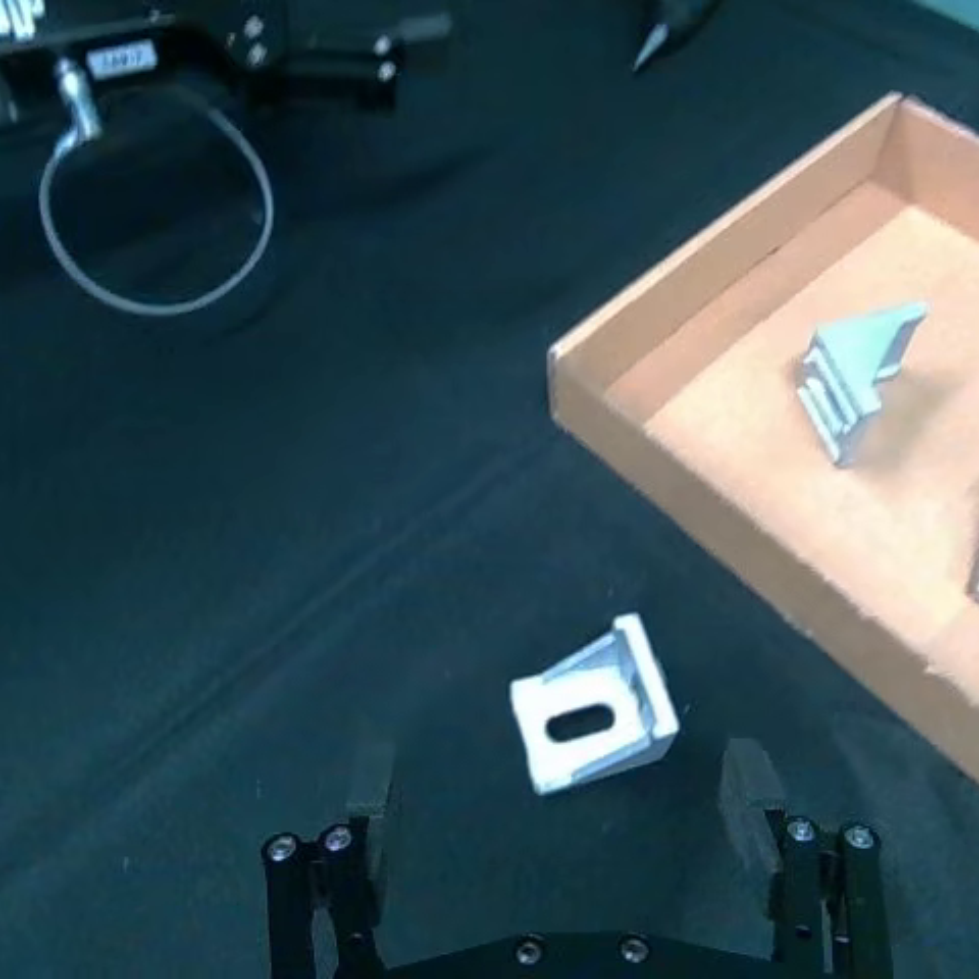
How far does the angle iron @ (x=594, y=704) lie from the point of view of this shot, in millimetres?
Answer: Somewhere near 251 mm.
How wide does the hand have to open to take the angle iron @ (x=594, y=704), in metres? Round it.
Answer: I'd estimate 0.04 m.
